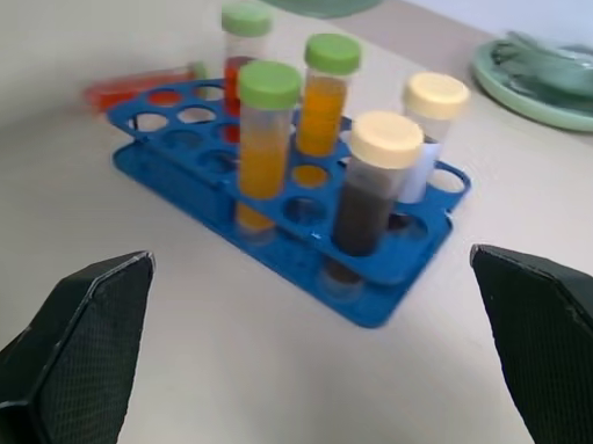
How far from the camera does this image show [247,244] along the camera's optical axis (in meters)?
0.303

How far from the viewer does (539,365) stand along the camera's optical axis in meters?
0.078

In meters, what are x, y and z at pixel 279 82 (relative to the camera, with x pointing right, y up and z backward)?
(-0.009, 0.072, -0.237)

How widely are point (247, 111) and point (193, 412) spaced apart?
0.512 ft

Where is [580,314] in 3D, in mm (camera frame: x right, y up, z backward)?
(42, -14, -70)

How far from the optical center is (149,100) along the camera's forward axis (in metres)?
0.351

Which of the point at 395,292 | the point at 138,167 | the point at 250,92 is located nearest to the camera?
the point at 250,92

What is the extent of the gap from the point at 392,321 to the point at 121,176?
0.223 m

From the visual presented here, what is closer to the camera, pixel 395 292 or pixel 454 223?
pixel 395 292

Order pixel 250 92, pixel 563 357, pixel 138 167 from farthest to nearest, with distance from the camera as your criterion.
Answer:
1. pixel 138 167
2. pixel 250 92
3. pixel 563 357

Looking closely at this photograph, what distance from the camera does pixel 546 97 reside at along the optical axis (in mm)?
517

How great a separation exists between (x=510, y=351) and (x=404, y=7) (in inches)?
28.47

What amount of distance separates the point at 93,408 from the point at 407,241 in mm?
226

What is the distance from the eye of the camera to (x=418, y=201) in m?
0.298

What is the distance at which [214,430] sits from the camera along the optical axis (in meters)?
0.213

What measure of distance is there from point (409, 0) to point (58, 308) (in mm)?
782

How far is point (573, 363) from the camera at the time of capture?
6.9cm

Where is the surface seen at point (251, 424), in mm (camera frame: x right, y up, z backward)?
(-22, -99, -218)

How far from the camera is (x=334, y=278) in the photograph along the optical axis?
272 millimetres

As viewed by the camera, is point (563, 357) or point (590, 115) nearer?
point (563, 357)

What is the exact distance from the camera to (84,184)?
330 millimetres

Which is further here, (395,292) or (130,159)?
(130,159)

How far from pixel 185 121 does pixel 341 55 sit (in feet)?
0.446
